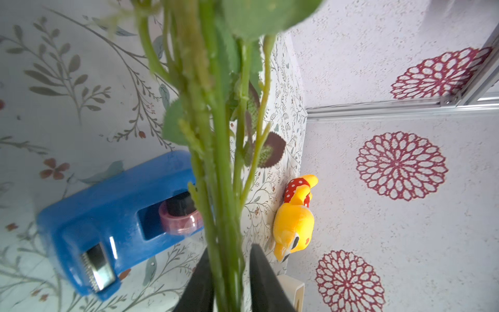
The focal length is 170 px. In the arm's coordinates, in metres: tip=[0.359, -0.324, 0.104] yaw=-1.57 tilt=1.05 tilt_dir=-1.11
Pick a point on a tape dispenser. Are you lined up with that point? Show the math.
Tape dispenser: at (116, 213)
Where the gripper would land, going straight down: (180, 230)
Gap right in the image ≈ -0.032 m
Gap up in the image ≈ 0.018 m
Image right, in the arm's axes = (cos(yaw), sin(yaw)) = (cos(-1.57), sin(-1.57)) = (0.001, -1.000)
Image up, in the arm's axes = (-sin(yaw), cos(yaw)) = (1.000, 0.001)
Move = gap right * image right + gap up * image up = -0.032 * (0.001, -1.000) + 0.018 * (1.000, 0.001) = (0.018, 0.032) m
Target = tip + move = (0.359, -0.324) + (0.018, 0.032) = (0.377, -0.292) m
Length of the move = sqrt(0.018^2 + 0.032^2) = 0.037 m
Lined up (within 0.02 m)? 0.037 >= 0.02, so no
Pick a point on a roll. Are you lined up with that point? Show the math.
Roll: at (179, 220)
Where the gripper would land, going straight down: (180, 230)
Gap right in the image ≈ -0.001 m
Gap up in the image ≈ 0.007 m
Image right, in the arm's axes = (cos(yaw), sin(yaw)) = (cos(-1.57), sin(-1.57)) = (0.001, -1.000)
Image up, in the arm's axes = (-sin(yaw), cos(yaw)) = (1.000, 0.001)
Move = gap right * image right + gap up * image up = -0.001 * (0.001, -1.000) + 0.007 * (1.000, 0.001) = (0.007, 0.001) m
Target = tip + move = (0.359, -0.324) + (0.007, 0.001) = (0.366, -0.323) m
Length of the move = sqrt(0.007^2 + 0.001^2) = 0.007 m
Lined up (within 0.02 m)? 0.007 < 0.02, so yes
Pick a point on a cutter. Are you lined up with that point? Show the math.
Cutter: at (97, 268)
Where the gripper would land, going straight down: (180, 230)
Gap right in the image ≈ -0.045 m
Gap up in the image ≈ -0.003 m
Image right, in the arm's axes = (cos(yaw), sin(yaw)) = (cos(-1.57), sin(-1.57)) = (0.001, -1.000)
Image up, in the arm's axes = (-sin(yaw), cos(yaw)) = (1.000, 0.001)
Move = gap right * image right + gap up * image up = -0.045 * (0.001, -1.000) + (-0.003) * (1.000, 0.001) = (-0.003, 0.045) m
Target = tip + move = (0.359, -0.324) + (-0.003, 0.045) = (0.356, -0.279) m
Length of the move = sqrt((-0.003)^2 + 0.045^2) = 0.045 m
Lined up (within 0.02 m)? 0.045 >= 0.02, so no
